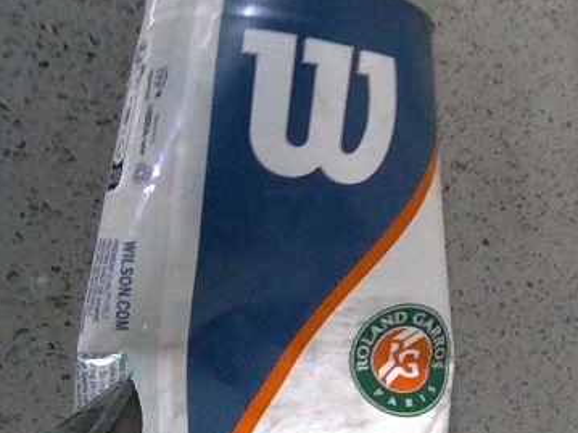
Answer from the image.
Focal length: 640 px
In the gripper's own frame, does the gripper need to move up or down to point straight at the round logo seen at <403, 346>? down
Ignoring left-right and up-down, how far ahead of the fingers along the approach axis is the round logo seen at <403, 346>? 4.2cm
